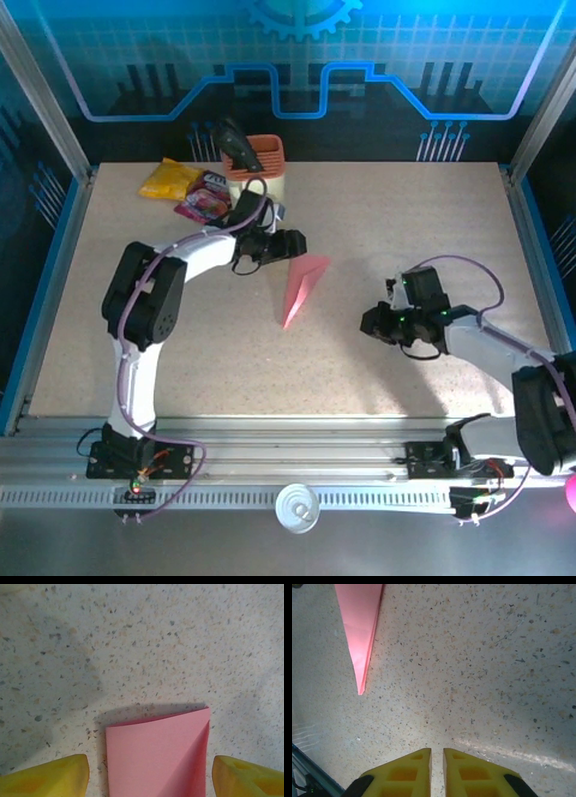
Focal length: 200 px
How far back is the spot at [260, 596] relative to the paper plane @ [157, 770], as seen by the camera? I need it in millimeters. Roughly is fine. about 78 mm
How far back is the spot at [119, 664] relative to the spot at [24, 763], as seen by the camera? I need it in millimeters. Roughly is fine. about 28 mm
How far back is the spot at [238, 706] relative to the spot at [195, 633], as seen by the camera? I need it in millimeters. Roughly is fine. about 33 mm
Estimate depth: the speckled desk @ [188, 630]. I need it in millimeters. Roughly is fine. about 160 mm
Under 200 mm from the camera, the spot at [164, 716]? (Y/N) Y
